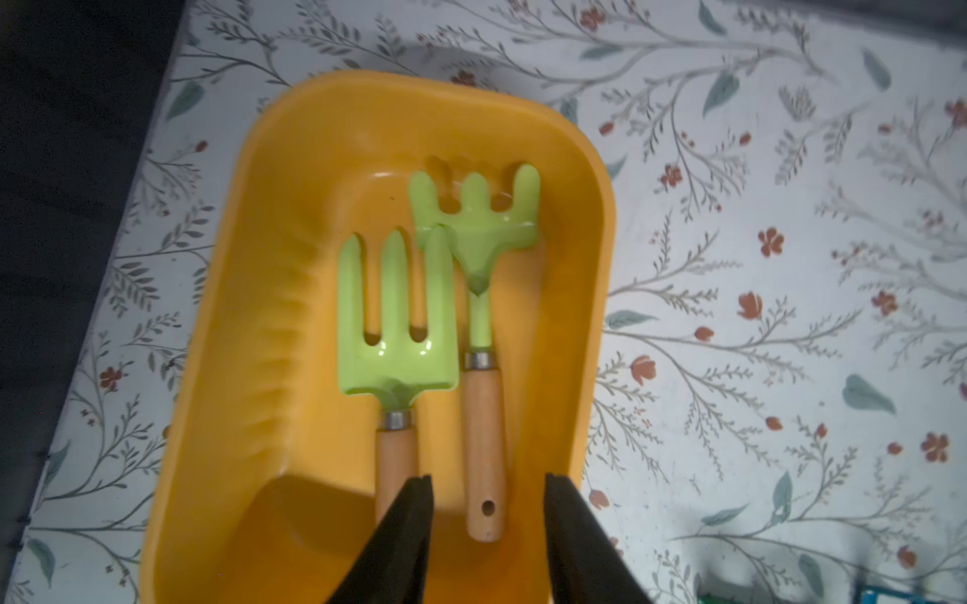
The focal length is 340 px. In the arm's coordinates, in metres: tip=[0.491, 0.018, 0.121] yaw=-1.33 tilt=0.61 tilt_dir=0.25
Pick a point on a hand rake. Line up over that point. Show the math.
Hand rake: at (484, 418)
Going straight down, the gripper lands at: (482, 427)
Gap right in the picture ~ 0.000 m
Gap up in the picture ~ 0.004 m
Picture right, in the arm's axes = (cos(yaw), sin(yaw)) = (cos(-1.33), sin(-1.33)) = (0.238, -0.971)
Picture up, in the arm's axes = (-sin(yaw), cos(yaw)) = (0.971, 0.238)
Move = gap right * picture right + gap up * picture up = 0.000 * (0.238, -0.971) + 0.004 * (0.971, 0.238) = (0.004, 0.001) m
New position = tip + move = (0.491, 0.018) + (0.004, 0.001) = (0.495, 0.019) m
Length of the move = sqrt(0.004**2 + 0.001**2) = 0.004 m
Already lined up (within 0.02 m)? 0.004 < 0.02, so yes
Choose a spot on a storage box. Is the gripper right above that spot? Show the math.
Storage box: at (251, 313)
Going straight down, the gripper lands at: (482, 427)
Gap right in the picture ~ -0.112 m
Gap up in the picture ~ 0.054 m
Picture right, in the arm's axes = (cos(yaw), sin(yaw)) = (cos(-1.33), sin(-1.33)) = (0.238, -0.971)
Picture up, in the arm's axes = (-sin(yaw), cos(yaw)) = (0.971, 0.238)
Move = gap right * picture right + gap up * picture up = -0.112 * (0.238, -0.971) + 0.054 * (0.971, 0.238) = (0.026, 0.122) m
New position = tip + move = (0.491, 0.018) + (0.026, 0.122) = (0.517, 0.140) m
Length of the move = sqrt(0.026**2 + 0.122**2) = 0.125 m
Lined up (within 0.02 m)? 0.125 >= 0.02, so no
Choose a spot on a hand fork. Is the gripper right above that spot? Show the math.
Hand fork: at (392, 323)
Going straight down, the gripper lands at: (482, 427)
Gap right in the picture ~ -0.053 m
Gap up in the picture ~ 0.052 m
Picture right, in the arm's axes = (cos(yaw), sin(yaw)) = (cos(-1.33), sin(-1.33)) = (0.238, -0.971)
Picture up, in the arm's axes = (-sin(yaw), cos(yaw)) = (0.971, 0.238)
Move = gap right * picture right + gap up * picture up = -0.053 * (0.238, -0.971) + 0.052 * (0.971, 0.238) = (0.038, 0.064) m
New position = tip + move = (0.491, 0.018) + (0.038, 0.064) = (0.529, 0.082) m
Length of the move = sqrt(0.038**2 + 0.064**2) = 0.074 m
Lined up (within 0.02 m)? 0.074 >= 0.02, so no
